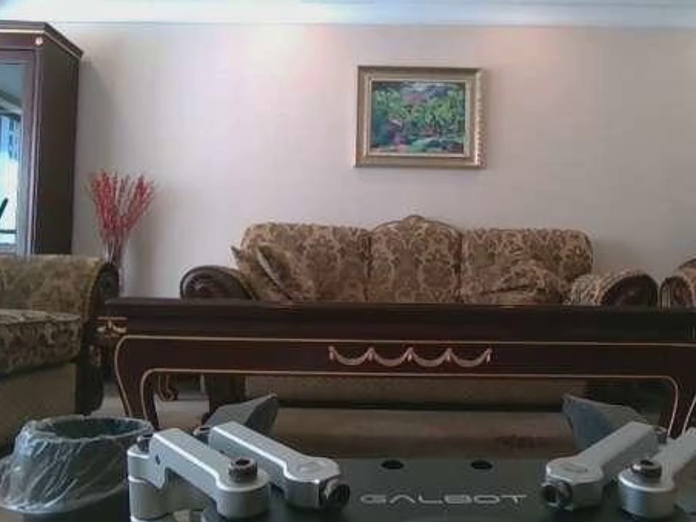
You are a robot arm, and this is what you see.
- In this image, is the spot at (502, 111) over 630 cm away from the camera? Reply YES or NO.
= NO
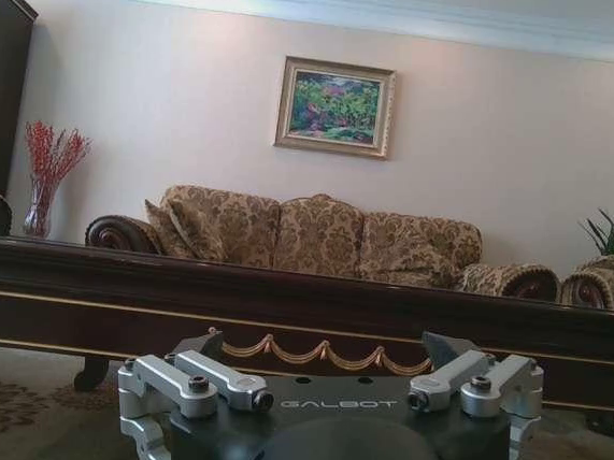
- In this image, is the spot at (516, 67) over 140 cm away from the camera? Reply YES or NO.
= YES
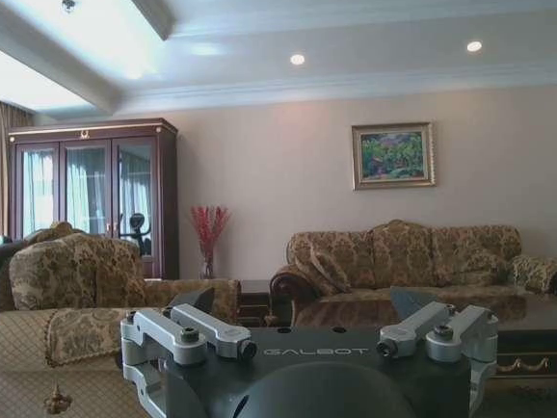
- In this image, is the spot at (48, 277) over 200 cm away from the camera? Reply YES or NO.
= NO
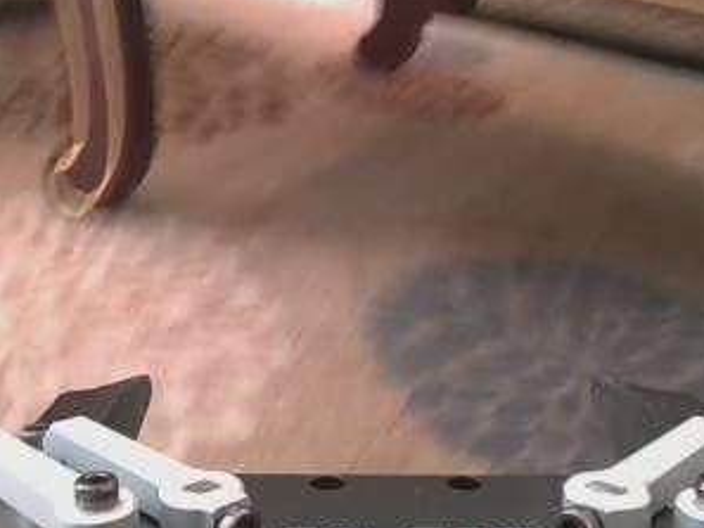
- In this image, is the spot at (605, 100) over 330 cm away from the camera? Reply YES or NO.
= NO
